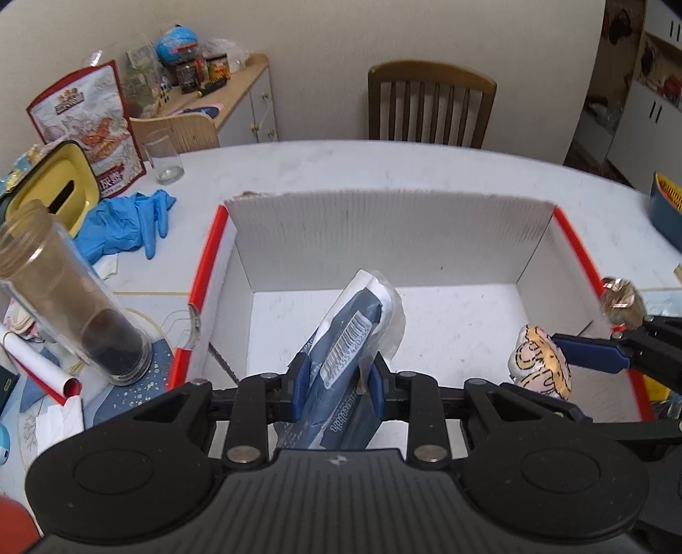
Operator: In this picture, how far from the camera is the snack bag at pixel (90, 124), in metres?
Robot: It's 0.332 m away.
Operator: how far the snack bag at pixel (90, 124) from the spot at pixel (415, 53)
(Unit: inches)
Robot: I'd say 38.9 in.
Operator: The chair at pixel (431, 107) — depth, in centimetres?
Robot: It's 98.3 cm away.
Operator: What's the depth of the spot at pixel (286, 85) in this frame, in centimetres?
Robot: Maybe 95.4 cm.
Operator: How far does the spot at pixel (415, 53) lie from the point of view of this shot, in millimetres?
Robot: I'd estimate 854 mm.
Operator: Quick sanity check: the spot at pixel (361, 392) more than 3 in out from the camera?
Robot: Yes
